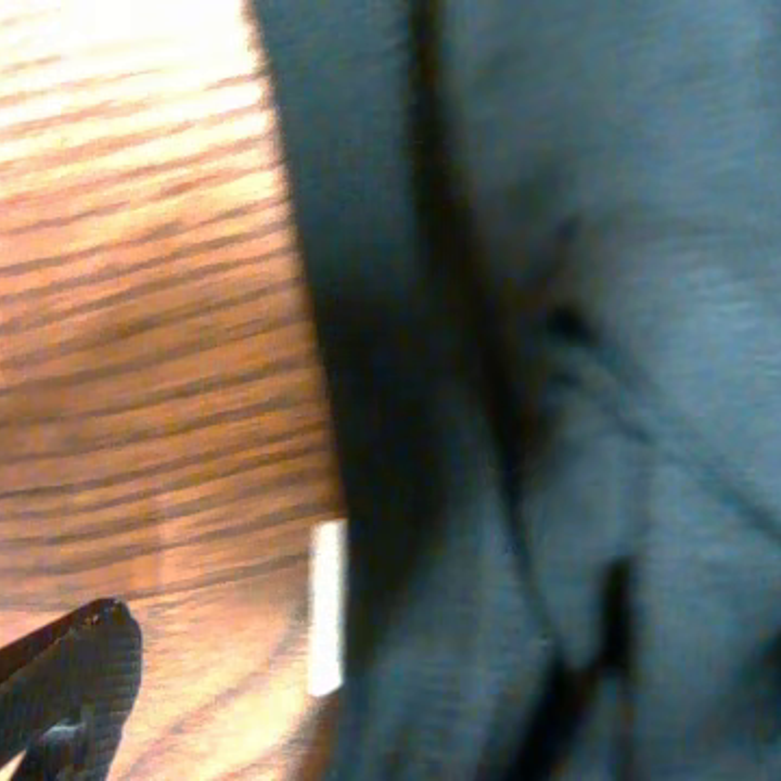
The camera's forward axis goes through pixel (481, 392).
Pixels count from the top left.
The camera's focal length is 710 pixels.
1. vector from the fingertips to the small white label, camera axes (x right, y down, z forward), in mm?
(-22, -12, 12)
